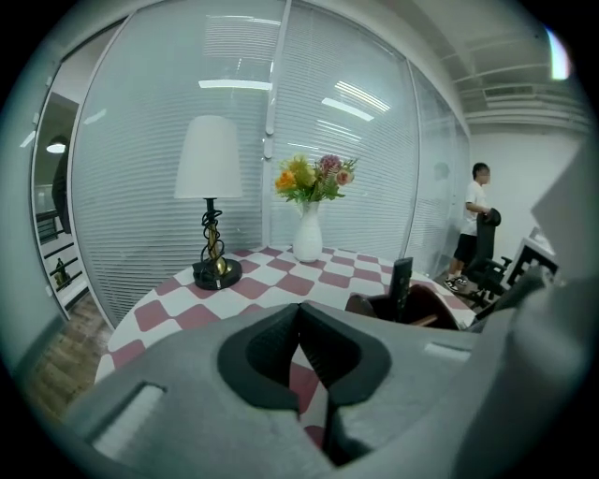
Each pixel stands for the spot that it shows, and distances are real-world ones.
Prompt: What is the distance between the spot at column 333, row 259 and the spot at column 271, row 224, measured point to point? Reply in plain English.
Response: Estimated: 28.8 cm.

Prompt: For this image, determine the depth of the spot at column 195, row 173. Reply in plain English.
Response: Roughly 21.6 cm from the viewpoint.

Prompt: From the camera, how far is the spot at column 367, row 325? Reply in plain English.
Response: Estimated at 7.2 cm.

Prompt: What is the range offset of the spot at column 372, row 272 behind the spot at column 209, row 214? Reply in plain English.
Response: 11.2 cm.

